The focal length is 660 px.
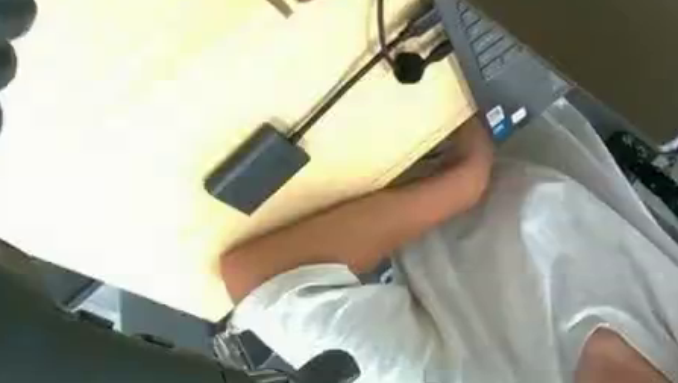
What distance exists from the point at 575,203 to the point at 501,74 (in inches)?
5.86

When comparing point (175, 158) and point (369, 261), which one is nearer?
point (175, 158)

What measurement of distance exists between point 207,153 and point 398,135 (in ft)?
0.583

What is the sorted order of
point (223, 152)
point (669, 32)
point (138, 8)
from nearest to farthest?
point (669, 32) < point (138, 8) < point (223, 152)

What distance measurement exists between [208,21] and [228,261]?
234 mm

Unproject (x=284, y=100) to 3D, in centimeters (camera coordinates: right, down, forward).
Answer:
(-3.8, -6.7, 50.1)

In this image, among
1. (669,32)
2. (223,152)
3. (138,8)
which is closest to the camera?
(669,32)

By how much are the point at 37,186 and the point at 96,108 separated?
70mm

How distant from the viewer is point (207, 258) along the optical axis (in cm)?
59.3

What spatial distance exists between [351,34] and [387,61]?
0.037 m

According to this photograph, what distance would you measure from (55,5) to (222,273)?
288mm

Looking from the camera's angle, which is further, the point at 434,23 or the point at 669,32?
the point at 434,23

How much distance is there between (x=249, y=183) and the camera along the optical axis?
0.524m

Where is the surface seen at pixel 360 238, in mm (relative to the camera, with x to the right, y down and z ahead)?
(21, 44, 613)

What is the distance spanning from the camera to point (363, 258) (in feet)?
2.033

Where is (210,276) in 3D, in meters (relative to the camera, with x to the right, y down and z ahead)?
(-0.114, 0.077, 0.611)

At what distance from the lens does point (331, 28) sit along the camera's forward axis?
18.68 inches

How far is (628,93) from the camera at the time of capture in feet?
0.956

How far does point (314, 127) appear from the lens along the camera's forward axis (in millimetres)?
534

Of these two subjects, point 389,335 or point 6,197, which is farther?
point 389,335

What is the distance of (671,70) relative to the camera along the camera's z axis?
0.287 meters

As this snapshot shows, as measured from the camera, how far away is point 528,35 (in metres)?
0.351

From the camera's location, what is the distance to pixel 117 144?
0.459 metres
